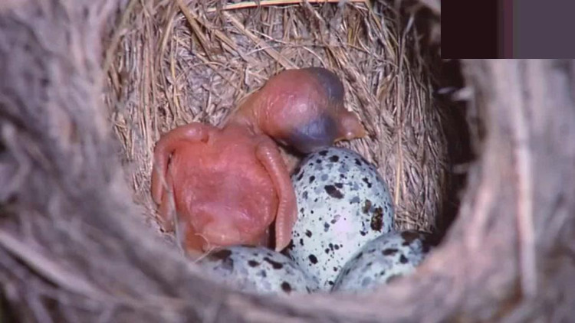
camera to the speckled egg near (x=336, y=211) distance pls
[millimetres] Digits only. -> 163
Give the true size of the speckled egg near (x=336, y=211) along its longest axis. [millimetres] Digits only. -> 20
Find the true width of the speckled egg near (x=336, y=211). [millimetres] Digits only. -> 14
